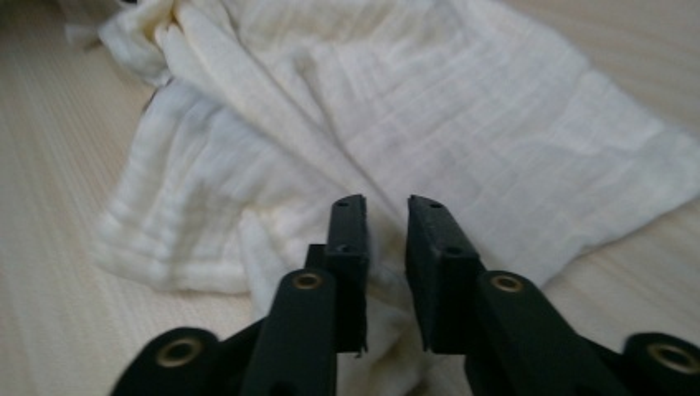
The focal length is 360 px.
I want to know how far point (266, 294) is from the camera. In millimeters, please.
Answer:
Looking through the camera, point (266, 294) is about 89 millimeters away.
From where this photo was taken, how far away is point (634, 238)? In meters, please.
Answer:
Point (634, 238) is at a depth of 0.115 meters.
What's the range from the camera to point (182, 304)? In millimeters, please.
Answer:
The camera sees point (182, 304) at a depth of 115 millimeters.
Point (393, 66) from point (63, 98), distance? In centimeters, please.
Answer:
Point (393, 66) and point (63, 98) sit about 16.6 centimeters from each other.
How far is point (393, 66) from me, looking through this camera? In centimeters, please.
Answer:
From where the picture was taken, point (393, 66) is about 16.2 centimeters away.
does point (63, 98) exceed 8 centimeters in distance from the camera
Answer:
Yes.
